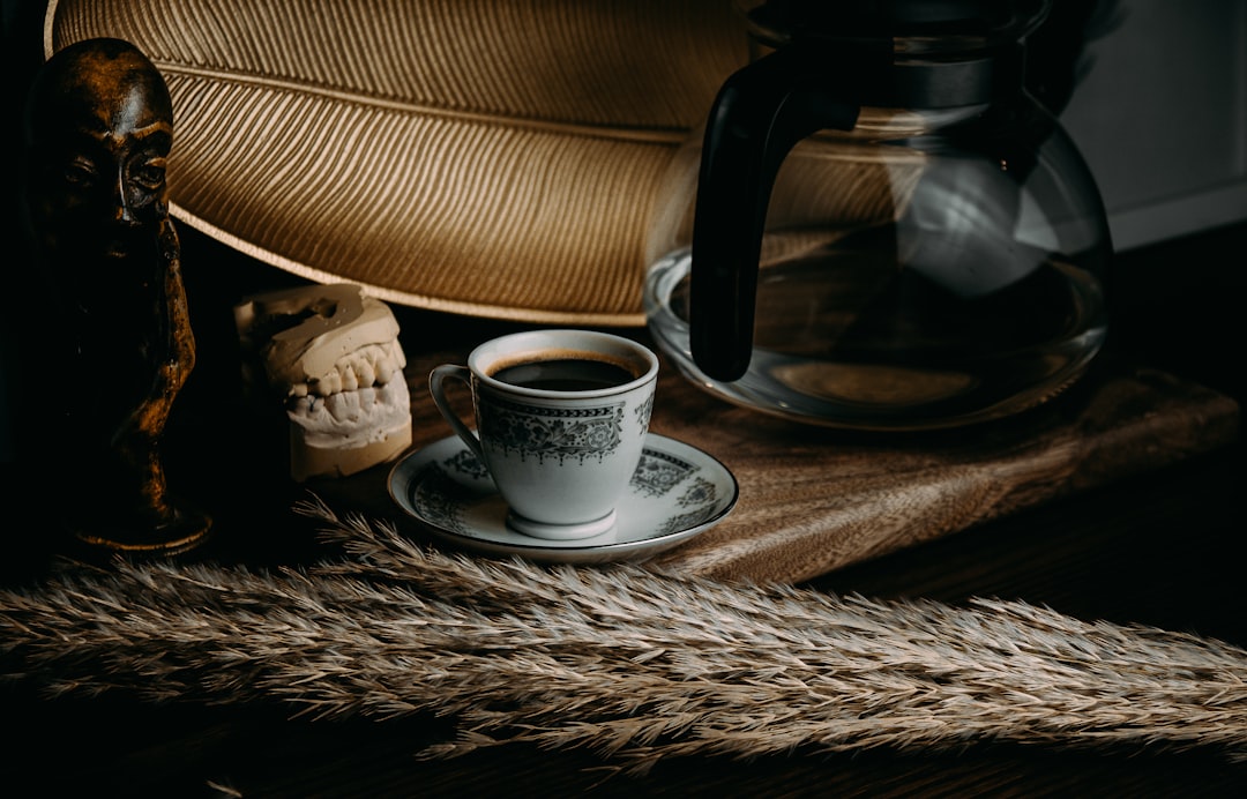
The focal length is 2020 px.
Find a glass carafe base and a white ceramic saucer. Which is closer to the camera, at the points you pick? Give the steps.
Glass carafe base: pixel (891, 342), depth: about 78.7 cm
White ceramic saucer: pixel (641, 513), depth: about 71.4 cm
Comparison: 71.4 < 78.7
Closer to the camera: white ceramic saucer
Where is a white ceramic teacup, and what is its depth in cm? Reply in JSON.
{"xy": [557, 424], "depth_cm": 67.1}
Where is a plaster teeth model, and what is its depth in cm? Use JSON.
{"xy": [331, 375], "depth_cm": 71.3}
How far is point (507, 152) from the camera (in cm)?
89.9
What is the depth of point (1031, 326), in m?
0.78
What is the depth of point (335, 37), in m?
0.85
